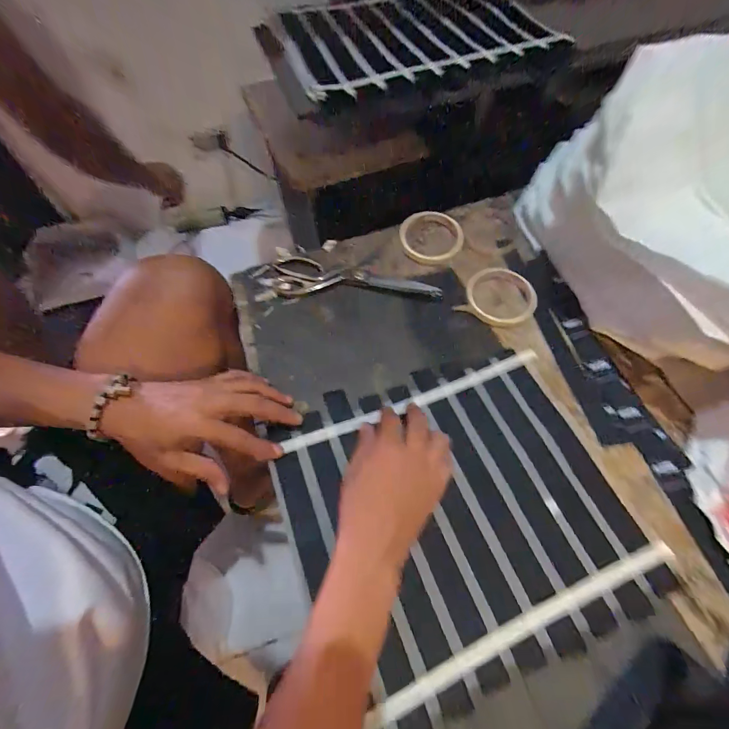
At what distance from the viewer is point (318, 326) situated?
0.454 meters

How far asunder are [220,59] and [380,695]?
0.864m

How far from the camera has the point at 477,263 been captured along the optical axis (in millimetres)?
489

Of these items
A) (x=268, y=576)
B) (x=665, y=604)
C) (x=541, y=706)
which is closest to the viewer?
(x=541, y=706)

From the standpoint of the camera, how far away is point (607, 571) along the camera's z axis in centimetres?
31.9

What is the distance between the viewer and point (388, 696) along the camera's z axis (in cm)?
27.6

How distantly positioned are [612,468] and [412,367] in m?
0.237

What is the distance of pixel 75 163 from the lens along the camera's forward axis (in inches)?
29.27

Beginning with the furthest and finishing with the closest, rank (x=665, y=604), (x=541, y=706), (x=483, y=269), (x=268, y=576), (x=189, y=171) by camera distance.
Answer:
(x=189, y=171)
(x=268, y=576)
(x=483, y=269)
(x=665, y=604)
(x=541, y=706)

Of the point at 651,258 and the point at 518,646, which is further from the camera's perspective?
the point at 651,258

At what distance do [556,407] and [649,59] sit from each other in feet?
1.183

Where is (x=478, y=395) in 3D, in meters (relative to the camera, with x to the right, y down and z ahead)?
(0.134, 0.036, 0.408)

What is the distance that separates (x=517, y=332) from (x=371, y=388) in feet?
0.660

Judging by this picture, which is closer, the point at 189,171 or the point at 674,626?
the point at 674,626

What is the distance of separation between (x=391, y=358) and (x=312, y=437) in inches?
5.38

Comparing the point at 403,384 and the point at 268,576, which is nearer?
the point at 403,384

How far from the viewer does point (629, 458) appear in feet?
1.221

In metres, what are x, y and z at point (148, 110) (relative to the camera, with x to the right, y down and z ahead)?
(-0.560, -0.659, 0.901)

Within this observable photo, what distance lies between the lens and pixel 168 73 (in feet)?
2.591

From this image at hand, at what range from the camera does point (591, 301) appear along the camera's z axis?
432 millimetres

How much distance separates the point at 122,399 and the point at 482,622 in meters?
0.380

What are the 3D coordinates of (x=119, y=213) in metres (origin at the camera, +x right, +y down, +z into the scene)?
(-0.562, -0.347, 0.798)

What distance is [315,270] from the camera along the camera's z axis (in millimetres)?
480
